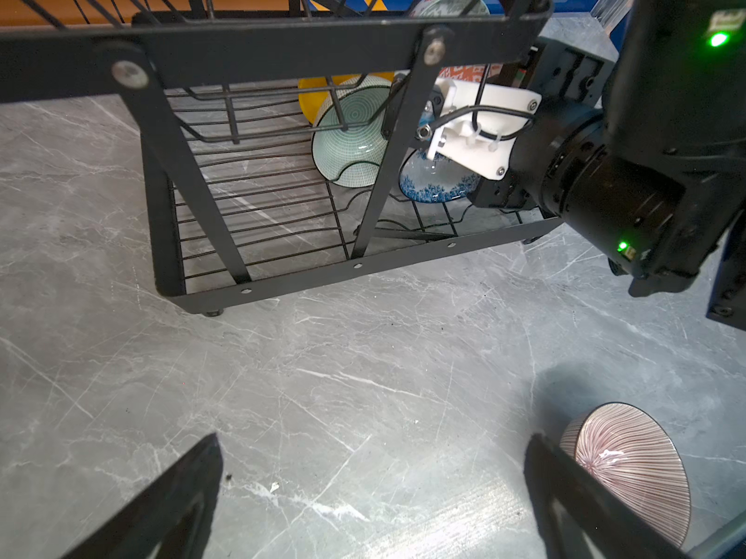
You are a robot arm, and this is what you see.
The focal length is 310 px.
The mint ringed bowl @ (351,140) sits 34.9cm from the camera.
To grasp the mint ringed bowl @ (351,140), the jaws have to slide left.
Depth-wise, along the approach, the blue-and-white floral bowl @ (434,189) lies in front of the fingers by 28.4cm.
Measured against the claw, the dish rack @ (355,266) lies left.
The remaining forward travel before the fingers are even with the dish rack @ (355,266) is 19.5cm.
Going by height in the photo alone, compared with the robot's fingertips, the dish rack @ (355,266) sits higher.
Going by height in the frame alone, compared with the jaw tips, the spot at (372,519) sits lower.
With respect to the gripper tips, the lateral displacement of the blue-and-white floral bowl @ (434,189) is 6.8cm to the right.
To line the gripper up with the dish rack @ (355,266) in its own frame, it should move 1.5cm to the left and 3.4cm down.
